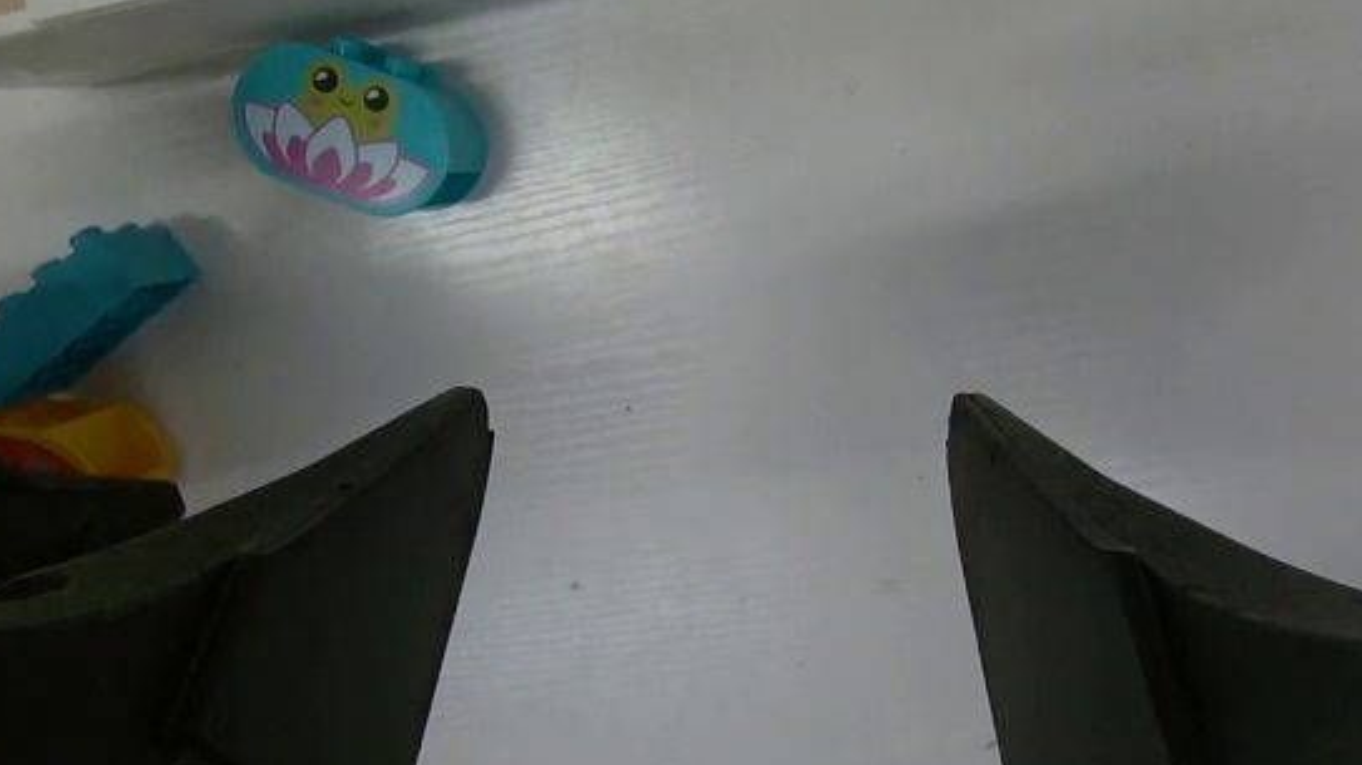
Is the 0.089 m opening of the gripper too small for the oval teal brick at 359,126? No.
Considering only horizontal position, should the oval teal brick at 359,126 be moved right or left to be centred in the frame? right
